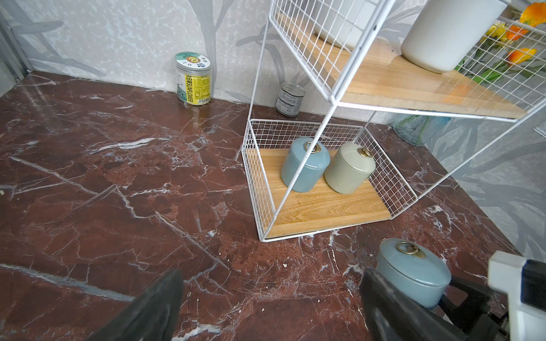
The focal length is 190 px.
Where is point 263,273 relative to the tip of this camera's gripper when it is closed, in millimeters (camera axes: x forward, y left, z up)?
(189, 13, -94)

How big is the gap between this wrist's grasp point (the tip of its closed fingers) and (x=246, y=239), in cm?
22.4

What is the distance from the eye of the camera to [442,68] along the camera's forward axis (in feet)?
0.814

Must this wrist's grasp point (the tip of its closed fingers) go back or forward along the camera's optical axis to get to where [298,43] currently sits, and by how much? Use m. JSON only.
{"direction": "forward", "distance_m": 0.101}

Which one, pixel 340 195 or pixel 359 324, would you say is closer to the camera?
pixel 359 324

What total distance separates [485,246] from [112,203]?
0.780m

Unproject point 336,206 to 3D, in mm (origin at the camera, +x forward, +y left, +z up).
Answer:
(389, -133, -70)

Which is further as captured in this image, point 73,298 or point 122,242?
point 122,242

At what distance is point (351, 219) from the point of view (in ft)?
1.239

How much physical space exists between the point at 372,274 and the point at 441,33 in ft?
0.951

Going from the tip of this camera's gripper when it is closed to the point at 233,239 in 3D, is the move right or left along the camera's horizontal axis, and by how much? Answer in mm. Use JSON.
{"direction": "left", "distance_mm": 60}

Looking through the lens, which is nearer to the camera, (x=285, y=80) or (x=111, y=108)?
(x=111, y=108)

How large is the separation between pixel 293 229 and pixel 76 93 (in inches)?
20.16

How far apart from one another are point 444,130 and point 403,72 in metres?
0.706

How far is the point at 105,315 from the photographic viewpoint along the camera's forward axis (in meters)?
0.213

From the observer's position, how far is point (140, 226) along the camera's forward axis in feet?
0.911

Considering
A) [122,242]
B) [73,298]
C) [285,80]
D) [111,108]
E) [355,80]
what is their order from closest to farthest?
[355,80], [73,298], [122,242], [111,108], [285,80]

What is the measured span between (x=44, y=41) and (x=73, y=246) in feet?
1.435

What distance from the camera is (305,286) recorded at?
28.9cm

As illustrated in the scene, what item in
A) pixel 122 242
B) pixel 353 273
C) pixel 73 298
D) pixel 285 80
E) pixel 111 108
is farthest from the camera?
pixel 285 80

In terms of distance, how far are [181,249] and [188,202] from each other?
7.3 cm

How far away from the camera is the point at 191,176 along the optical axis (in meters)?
0.353

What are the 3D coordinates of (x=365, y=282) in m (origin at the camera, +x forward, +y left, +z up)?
(0.091, -0.045, -0.050)

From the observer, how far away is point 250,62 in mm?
509

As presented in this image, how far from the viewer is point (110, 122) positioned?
37.7 centimetres

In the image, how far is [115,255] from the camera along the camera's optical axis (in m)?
0.249

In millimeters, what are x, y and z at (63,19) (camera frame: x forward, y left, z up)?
(381, 415, 281)
